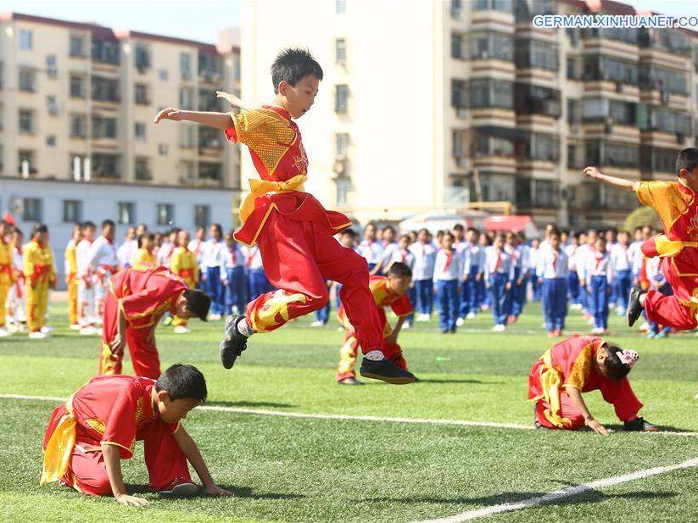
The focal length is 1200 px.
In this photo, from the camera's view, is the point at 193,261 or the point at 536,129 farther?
the point at 536,129

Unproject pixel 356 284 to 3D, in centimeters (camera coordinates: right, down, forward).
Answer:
(5, 15, 782)

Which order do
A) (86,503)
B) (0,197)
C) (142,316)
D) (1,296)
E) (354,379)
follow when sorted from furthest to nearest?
1. (0,197)
2. (1,296)
3. (354,379)
4. (142,316)
5. (86,503)

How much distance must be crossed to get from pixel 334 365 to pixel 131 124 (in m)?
59.0

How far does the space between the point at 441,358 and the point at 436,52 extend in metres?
43.7

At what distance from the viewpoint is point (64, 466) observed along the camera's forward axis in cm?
754

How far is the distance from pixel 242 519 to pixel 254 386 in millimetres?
7206

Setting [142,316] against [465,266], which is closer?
[142,316]

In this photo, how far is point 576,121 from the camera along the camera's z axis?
229 feet

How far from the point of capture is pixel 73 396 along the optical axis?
7.73 m

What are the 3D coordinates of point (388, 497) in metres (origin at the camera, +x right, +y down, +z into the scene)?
(0.24, 1.45, 7.35)

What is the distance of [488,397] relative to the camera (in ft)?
41.2

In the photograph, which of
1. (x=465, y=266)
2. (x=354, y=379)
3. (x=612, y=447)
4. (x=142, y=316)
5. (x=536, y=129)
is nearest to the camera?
(x=612, y=447)

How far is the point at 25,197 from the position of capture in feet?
168

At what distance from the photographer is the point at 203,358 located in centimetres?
1792

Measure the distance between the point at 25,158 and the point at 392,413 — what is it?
62.6 meters

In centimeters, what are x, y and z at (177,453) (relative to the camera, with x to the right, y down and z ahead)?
(-108, 121, 756)

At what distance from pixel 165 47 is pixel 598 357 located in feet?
224

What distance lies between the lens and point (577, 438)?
9.51m

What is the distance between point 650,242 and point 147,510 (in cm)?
612

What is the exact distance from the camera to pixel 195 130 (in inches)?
3027

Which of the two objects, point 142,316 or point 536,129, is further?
point 536,129

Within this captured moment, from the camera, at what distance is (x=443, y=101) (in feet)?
198
